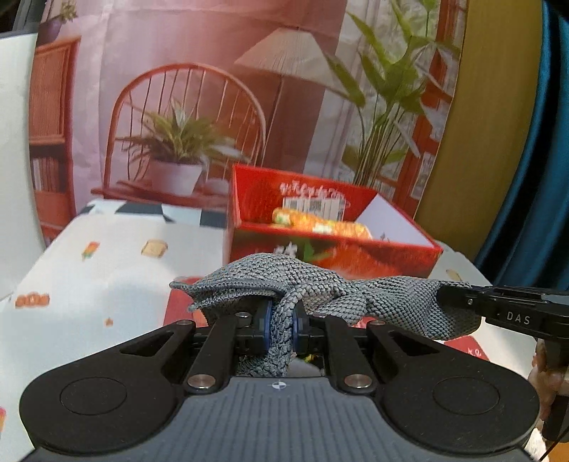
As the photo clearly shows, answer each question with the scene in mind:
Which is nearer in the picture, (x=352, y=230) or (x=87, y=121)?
(x=352, y=230)

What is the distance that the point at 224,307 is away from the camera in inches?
5.03

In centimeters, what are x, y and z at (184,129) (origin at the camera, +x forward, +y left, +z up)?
(56.8, 22.8, 26.0)

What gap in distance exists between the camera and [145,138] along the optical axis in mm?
561

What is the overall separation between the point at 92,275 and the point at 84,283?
0.064 feet

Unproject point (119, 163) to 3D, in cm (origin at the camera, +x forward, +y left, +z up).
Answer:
(58.1, 42.0, 19.5)

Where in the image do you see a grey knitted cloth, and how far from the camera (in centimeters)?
(320,288), 13.5 centimeters

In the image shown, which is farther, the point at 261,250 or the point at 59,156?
the point at 59,156

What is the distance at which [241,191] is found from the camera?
463mm

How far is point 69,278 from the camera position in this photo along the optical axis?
0.282 metres

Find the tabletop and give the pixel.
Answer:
[107,270]

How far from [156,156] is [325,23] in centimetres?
53.1

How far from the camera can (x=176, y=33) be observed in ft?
1.440

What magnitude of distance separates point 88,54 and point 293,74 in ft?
1.771

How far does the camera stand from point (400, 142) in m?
0.639

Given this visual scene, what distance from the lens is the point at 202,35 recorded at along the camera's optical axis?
45.4 cm

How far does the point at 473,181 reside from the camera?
63.7cm

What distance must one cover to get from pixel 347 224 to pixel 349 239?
17.2 cm

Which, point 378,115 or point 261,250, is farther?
point 378,115
